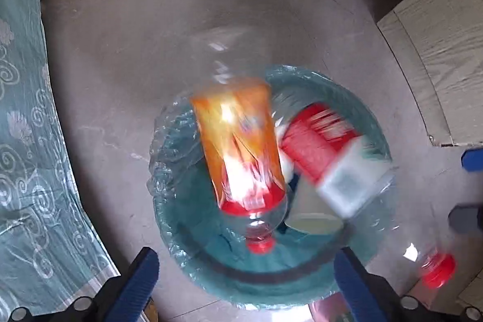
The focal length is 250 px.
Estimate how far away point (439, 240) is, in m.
0.548
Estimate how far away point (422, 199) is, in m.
0.529
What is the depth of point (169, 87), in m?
0.464
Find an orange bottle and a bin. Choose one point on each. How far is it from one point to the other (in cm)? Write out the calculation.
Orange bottle: pixel (237, 154), depth ≈ 17.8 cm
Bin: pixel (180, 244), depth ≈ 23.0 cm
Gap across the image ≈ 9.5 cm
Depth gap = 23.0 - 17.8 = 5.2 cm
Total distance = √(gap across the image² + depth gap²) = √(9.5² + 5.2²) = 10.8 cm
